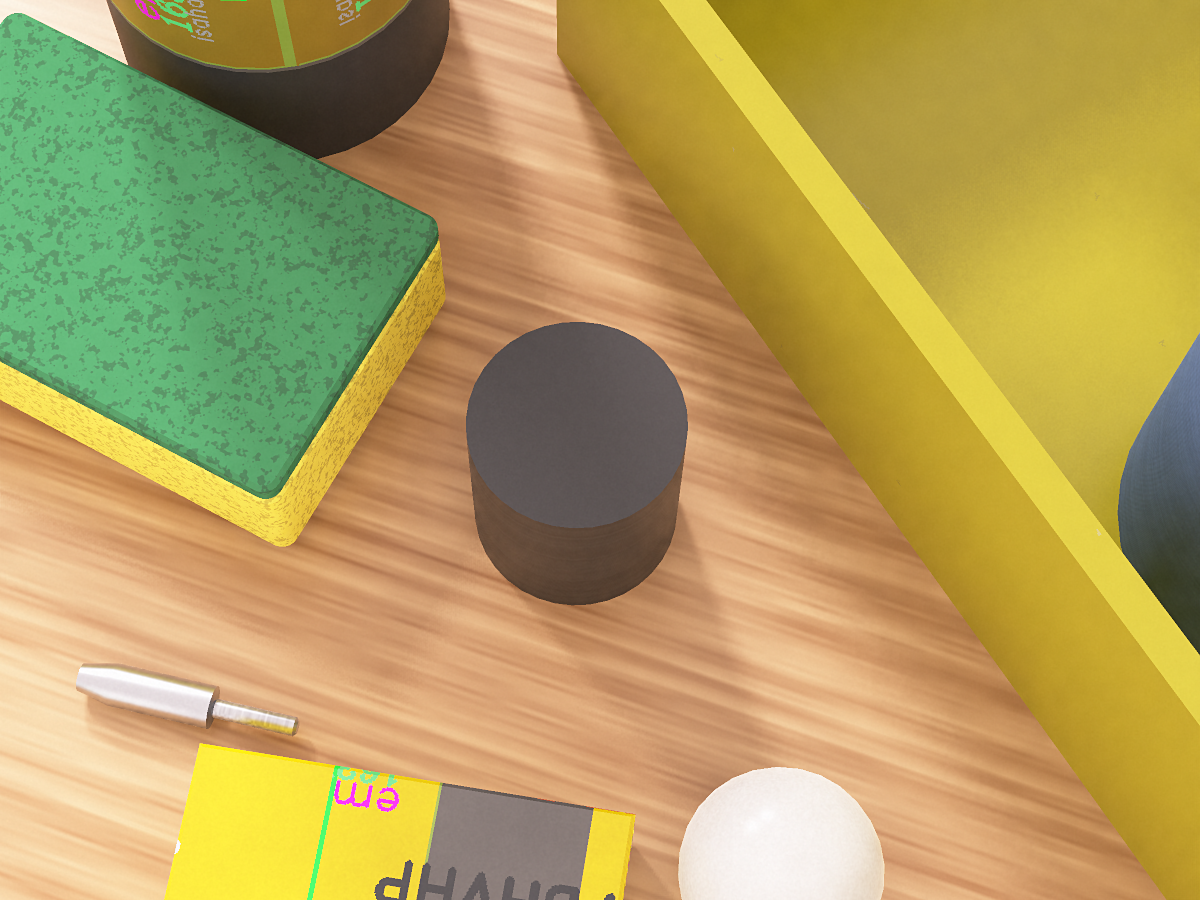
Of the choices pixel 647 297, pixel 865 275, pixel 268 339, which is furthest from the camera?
pixel 647 297

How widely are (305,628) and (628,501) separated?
0.274 feet

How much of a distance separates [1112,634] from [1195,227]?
137 millimetres

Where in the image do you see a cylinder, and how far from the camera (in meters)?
(576, 461), 0.454 meters

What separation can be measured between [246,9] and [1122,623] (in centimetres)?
21.0

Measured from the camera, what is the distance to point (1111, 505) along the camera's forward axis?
0.50m

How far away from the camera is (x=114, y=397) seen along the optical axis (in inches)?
18.56

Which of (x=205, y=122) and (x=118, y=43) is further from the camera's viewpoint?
(x=118, y=43)

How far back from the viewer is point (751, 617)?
1.624 feet

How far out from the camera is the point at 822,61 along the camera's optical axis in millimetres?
540

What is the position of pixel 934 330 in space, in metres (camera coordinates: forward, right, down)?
(0.437, 0.062, -0.022)

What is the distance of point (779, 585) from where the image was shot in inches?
19.59

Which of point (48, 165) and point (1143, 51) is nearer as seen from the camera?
point (48, 165)

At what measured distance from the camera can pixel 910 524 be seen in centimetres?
49.4

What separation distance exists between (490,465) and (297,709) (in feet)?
0.24

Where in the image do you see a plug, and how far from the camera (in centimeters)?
(173,698), 47.8 centimeters

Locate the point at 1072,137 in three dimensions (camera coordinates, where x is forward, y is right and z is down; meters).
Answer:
(0.534, 0.107, -0.071)

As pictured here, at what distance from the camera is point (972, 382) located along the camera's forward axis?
0.43 meters

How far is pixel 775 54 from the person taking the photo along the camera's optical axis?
0.54 metres
